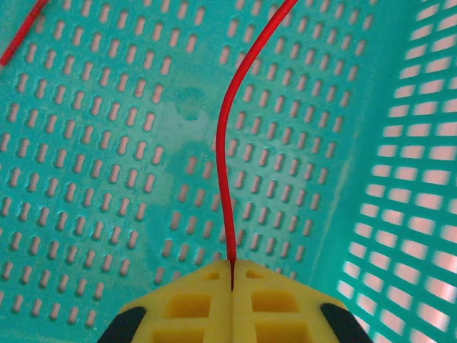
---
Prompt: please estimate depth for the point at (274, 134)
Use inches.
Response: 6.0 inches

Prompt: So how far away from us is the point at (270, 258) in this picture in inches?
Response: 6.1 inches

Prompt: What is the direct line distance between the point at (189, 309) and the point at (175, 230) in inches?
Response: 2.9 inches

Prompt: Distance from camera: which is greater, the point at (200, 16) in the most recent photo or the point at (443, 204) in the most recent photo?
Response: the point at (200, 16) in the most recent photo

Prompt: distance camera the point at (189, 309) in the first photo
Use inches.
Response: 2.9 inches

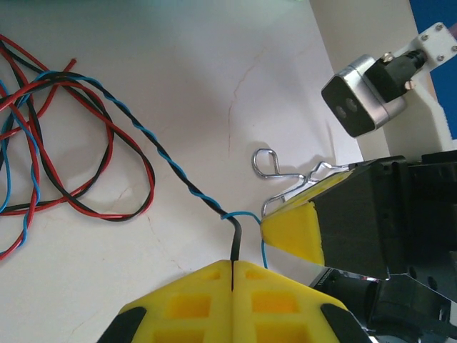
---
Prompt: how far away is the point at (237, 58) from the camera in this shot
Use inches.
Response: 14.7 inches

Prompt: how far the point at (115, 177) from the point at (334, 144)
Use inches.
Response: 15.0 inches

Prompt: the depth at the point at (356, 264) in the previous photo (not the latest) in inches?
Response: 5.5 inches

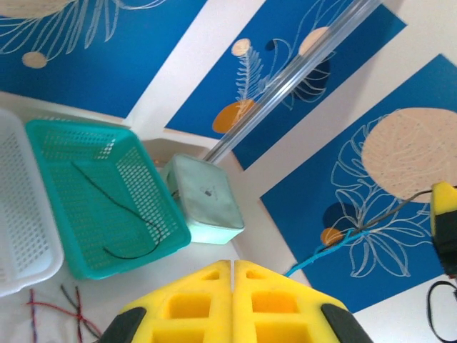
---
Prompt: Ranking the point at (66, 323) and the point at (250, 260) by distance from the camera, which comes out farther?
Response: the point at (250, 260)

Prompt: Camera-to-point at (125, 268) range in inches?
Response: 19.5 inches

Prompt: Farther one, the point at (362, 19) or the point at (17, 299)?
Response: the point at (362, 19)

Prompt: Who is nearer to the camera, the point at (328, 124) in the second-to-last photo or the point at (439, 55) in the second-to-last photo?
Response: the point at (439, 55) in the second-to-last photo

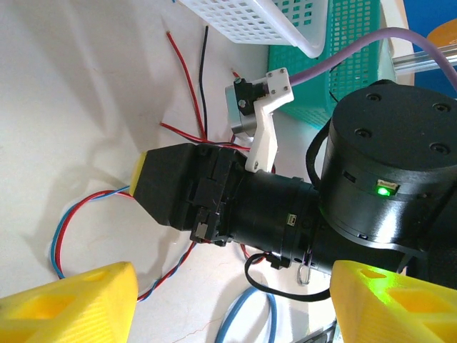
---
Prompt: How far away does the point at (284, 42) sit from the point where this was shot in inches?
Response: 11.5 inches

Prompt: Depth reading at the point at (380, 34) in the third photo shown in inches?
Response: 29.3 inches

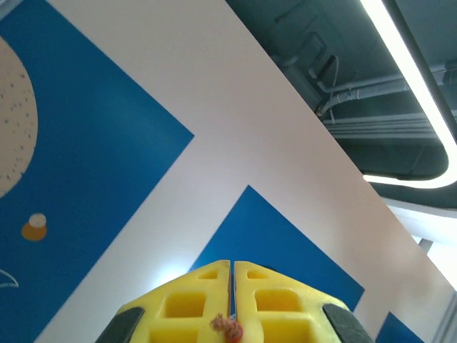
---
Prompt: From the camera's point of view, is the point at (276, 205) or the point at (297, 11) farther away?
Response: the point at (297, 11)

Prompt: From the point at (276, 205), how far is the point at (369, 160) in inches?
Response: 104.9 inches

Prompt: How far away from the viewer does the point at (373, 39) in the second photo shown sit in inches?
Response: 21.1 inches

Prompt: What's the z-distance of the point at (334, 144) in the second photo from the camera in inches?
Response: 19.5 inches

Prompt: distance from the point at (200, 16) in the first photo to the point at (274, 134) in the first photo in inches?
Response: 2.8 inches

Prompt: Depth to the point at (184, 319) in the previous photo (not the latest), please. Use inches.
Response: 11.7 inches

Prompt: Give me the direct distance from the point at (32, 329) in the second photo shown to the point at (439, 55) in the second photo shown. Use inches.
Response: 12.3 inches

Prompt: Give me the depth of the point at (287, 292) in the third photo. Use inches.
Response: 2.8 inches

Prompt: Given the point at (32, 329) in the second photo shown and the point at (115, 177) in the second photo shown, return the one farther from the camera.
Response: the point at (115, 177) in the second photo shown

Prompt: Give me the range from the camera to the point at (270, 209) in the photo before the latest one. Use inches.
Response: 7.1 inches

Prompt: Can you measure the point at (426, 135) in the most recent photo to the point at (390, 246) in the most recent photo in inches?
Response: 77.9 inches

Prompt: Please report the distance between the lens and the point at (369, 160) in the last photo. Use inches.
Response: 110.4 inches

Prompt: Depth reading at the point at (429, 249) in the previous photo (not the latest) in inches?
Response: 5.2 inches

